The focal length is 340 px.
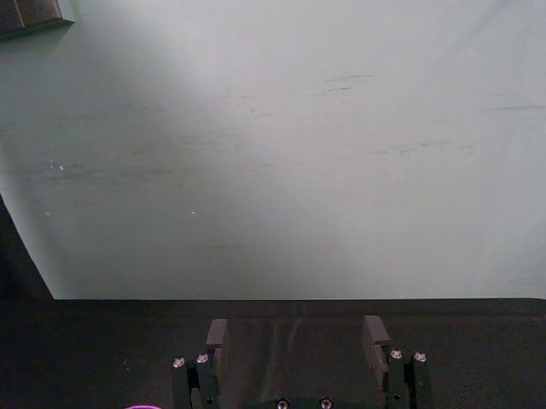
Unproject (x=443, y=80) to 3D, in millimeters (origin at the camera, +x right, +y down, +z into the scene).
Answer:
(306, -224, 599)

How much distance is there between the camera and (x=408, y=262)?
0.723 m

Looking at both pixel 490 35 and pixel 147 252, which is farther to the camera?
pixel 147 252

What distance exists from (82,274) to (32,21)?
2.015 feet

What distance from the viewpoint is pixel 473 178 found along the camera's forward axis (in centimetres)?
64.1

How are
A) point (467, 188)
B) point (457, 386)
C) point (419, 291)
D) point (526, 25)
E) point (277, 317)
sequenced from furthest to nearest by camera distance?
point (419, 291), point (467, 188), point (526, 25), point (277, 317), point (457, 386)

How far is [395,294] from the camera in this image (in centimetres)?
75.5

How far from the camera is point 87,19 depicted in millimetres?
693

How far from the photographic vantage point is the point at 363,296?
77.1cm

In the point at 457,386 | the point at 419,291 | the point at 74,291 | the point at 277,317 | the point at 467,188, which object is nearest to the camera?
the point at 457,386

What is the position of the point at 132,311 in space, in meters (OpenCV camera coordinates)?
(-0.199, 0.151, 0.474)

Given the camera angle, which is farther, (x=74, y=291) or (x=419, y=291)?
(x=74, y=291)

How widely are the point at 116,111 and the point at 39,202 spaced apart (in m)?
0.348

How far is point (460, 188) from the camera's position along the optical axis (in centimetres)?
65.3

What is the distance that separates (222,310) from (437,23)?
58.8 centimetres

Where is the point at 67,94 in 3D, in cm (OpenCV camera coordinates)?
(-46.2, -25.1, 75.1)

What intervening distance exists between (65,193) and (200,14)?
546 millimetres

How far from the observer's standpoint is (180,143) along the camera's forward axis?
734 millimetres

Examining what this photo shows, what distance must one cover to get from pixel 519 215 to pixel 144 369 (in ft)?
2.298

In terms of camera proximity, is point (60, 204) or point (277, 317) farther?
point (60, 204)

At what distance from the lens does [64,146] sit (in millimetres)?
795

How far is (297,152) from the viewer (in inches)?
27.23

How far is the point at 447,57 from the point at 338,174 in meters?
0.282
